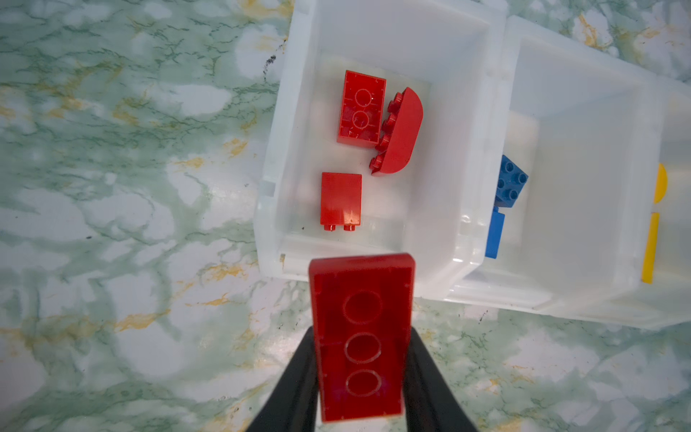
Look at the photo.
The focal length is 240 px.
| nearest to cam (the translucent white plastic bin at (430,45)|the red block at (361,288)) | the red block |
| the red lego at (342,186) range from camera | 190 mm |
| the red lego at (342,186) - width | 31 mm |
